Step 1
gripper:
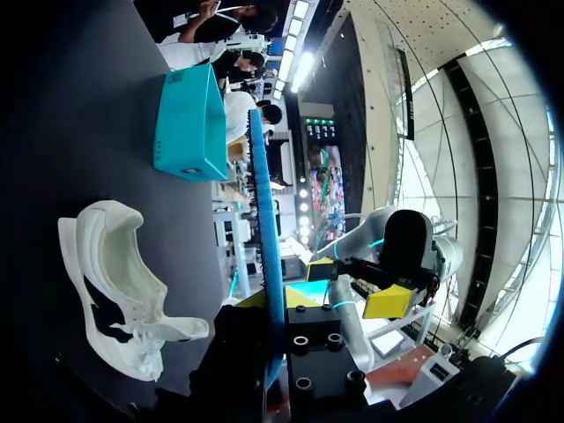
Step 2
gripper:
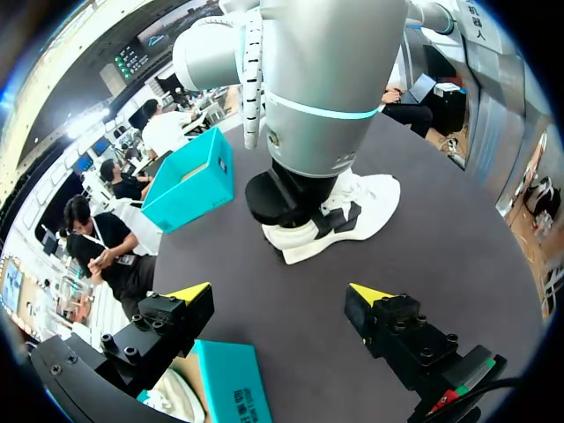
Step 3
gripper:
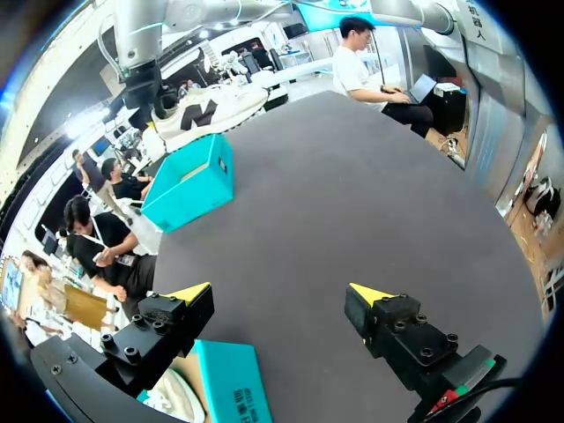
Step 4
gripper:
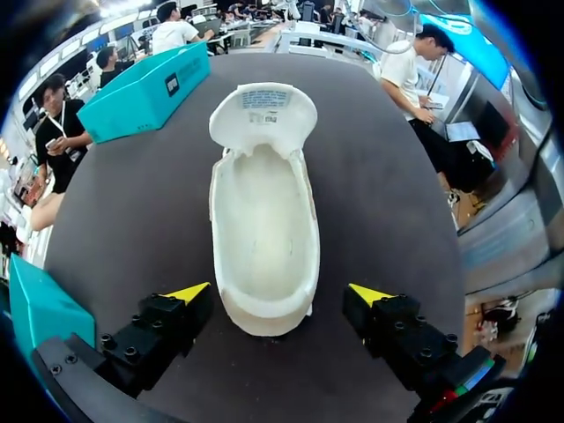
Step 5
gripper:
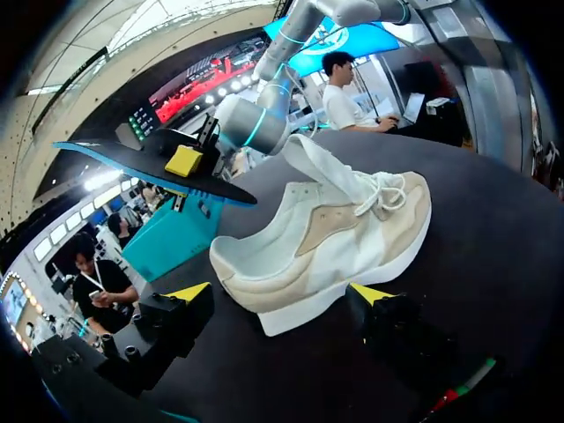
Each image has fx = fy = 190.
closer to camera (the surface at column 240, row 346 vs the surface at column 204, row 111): The surface at column 240, row 346.
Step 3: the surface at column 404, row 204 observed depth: 0.34 m.
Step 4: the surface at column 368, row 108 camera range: 0.40 m.
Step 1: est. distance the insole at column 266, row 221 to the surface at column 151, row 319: 0.21 m.
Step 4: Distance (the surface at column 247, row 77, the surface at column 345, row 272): 0.58 m.
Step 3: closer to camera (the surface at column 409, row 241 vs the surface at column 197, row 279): The surface at column 409, row 241.
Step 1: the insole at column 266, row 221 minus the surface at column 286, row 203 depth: -6.91 m.
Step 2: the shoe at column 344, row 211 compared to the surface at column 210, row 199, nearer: The shoe at column 344, row 211.
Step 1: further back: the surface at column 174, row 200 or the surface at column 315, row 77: The surface at column 315, row 77.
